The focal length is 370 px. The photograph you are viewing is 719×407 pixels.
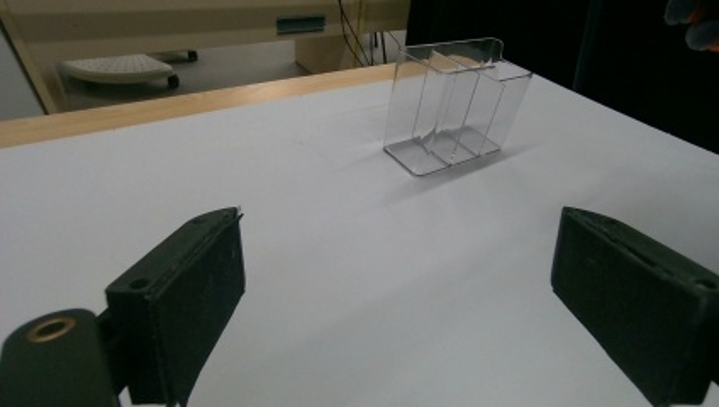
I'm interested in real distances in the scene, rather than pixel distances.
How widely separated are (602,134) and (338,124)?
33.3 cm

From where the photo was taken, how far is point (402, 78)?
1.039ft

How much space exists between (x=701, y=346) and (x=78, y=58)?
4.899 feet

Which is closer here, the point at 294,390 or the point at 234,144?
the point at 294,390

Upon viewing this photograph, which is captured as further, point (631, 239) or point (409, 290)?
point (409, 290)

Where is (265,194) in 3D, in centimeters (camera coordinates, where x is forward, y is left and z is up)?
(30.8, 7.9, 0.8)

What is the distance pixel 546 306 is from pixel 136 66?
1.84m

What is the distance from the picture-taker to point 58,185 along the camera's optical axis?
28.8 centimetres

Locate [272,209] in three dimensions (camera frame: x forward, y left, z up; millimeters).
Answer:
(294, 70, -5)

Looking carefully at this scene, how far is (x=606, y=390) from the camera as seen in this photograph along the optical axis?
0.676 feet

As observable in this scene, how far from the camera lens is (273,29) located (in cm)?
140.7

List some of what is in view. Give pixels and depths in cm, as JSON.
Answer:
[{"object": "organizer", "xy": [455, 105], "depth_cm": 30.9}]

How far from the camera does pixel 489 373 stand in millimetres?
207

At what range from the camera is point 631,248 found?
0.238 ft

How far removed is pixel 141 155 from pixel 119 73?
59.80 inches

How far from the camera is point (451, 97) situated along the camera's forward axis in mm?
299

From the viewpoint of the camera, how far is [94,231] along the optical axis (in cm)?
25.7

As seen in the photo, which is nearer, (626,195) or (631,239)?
(631,239)
